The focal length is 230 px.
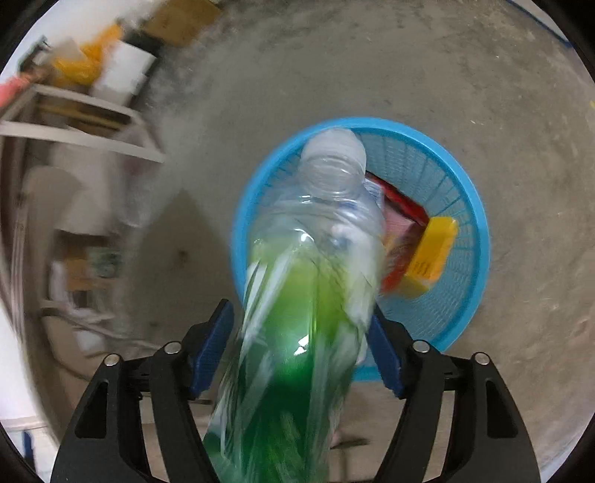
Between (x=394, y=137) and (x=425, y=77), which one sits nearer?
(x=394, y=137)

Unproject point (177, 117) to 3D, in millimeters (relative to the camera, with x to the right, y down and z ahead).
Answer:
(-423, -463, 651)

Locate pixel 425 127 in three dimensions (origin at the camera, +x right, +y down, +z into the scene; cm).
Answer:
(23.5, -21.4, 32.4)

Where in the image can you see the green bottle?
(298, 327)

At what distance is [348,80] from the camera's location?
38.4 centimetres

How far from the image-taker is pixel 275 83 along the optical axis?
0.466 m

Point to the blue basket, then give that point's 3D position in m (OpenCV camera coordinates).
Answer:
[472,208], at (0.133, -0.028, 0.132)

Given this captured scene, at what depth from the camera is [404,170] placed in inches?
7.79

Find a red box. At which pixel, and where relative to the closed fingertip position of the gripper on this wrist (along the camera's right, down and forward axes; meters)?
(400, 208), offset (0.117, -0.079, 0.107)

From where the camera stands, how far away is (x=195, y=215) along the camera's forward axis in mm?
582

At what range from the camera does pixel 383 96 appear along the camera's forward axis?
0.355m

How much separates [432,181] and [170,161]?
2.487ft

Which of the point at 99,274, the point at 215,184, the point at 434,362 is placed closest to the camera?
the point at 434,362

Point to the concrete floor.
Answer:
(465,81)

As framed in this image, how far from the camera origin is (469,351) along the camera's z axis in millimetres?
297

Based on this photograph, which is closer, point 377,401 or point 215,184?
point 377,401

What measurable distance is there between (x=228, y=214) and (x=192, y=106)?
17.60 inches

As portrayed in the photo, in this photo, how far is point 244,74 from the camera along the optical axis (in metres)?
0.512

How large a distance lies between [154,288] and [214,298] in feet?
1.059

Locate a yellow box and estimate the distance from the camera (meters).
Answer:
(431, 256), 0.184 meters

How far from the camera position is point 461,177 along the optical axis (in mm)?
133

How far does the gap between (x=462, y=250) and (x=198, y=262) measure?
577 millimetres
